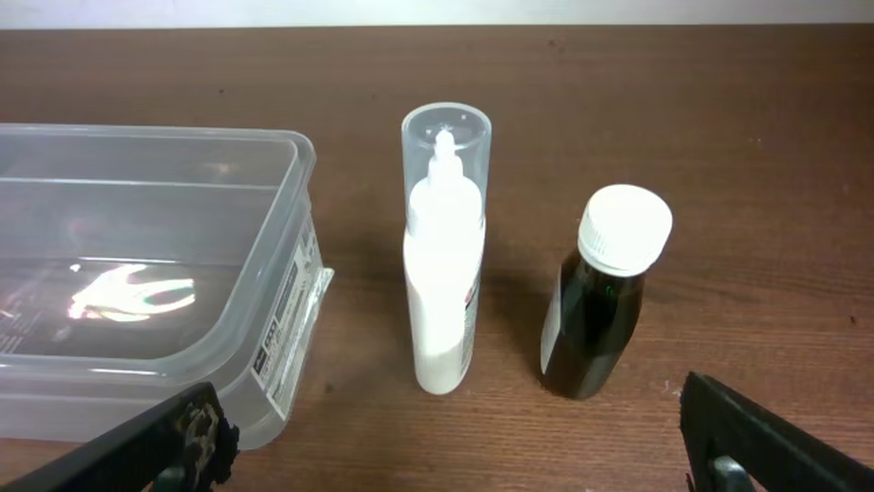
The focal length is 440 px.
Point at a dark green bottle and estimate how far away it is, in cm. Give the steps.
Pixel: (593, 313)
Opposite edges: (559, 276), (641, 306)
Span in pixels = sqrt((641 - 559)**2 + (306 - 276)**2) = 87 px
Physical span ~ 3.4 cm
Distance = focal length * physical span / span in pixels = 440 * 3.4 / 87 = 17.2 cm
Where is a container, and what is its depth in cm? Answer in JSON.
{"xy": [165, 278], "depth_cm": 28.6}
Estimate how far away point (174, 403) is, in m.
0.08
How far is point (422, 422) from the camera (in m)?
0.22
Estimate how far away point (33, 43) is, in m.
0.55
